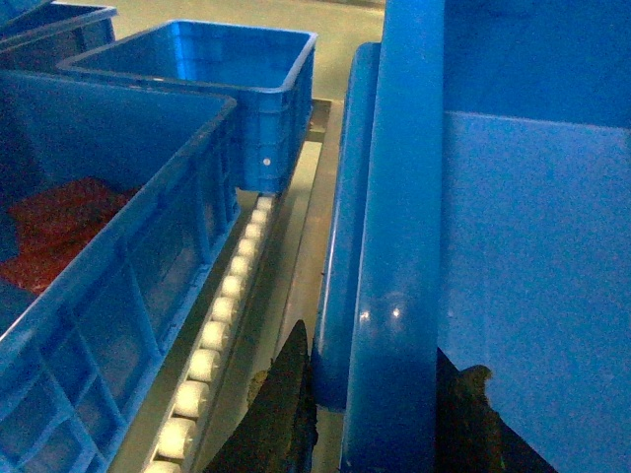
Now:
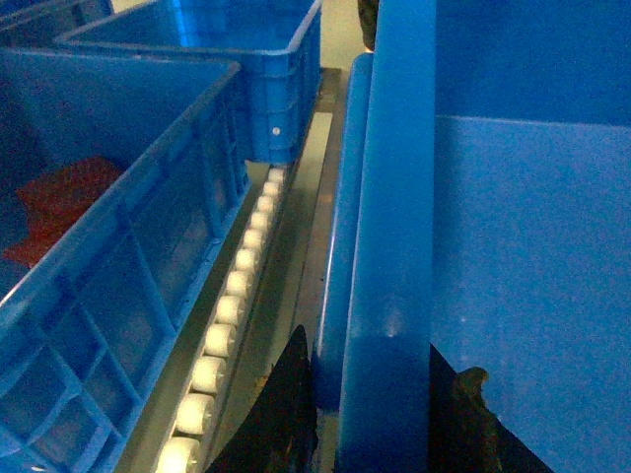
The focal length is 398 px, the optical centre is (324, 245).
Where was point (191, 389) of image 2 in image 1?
[174, 413]
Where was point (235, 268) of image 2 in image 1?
[221, 294]
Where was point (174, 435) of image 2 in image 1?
[155, 459]
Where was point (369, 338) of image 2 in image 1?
moved
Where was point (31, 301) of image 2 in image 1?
[35, 329]
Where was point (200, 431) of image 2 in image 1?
[181, 455]
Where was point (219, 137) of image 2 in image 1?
[213, 168]
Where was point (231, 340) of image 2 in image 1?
[214, 365]
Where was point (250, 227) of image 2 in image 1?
[238, 253]
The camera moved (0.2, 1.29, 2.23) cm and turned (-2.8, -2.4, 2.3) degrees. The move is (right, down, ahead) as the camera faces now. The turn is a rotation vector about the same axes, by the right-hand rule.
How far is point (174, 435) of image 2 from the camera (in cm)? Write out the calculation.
Match in image 1: (155, 459)
Lens distortion: small
Corrected for the turn = (155, 459) rotated by (2.8, 2.4, -2.3) degrees = (186, 437)
Parallax in x = 186 - 174 = 12 px
Pixels from centre = 186 - 324 = -138 px
Depth = (focal length * move right - pixels from centre * move ahead) / parallax = (398 * 0.2 - (-138) * 2.23) / 12 = (79.6 - (-307.74)) / 12 = 387.34 / 12 = 32.3 cm
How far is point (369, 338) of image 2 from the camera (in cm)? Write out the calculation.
Match in image 1: it moved, so can't triangulate
Depth by eye ≈ 7.2 cm
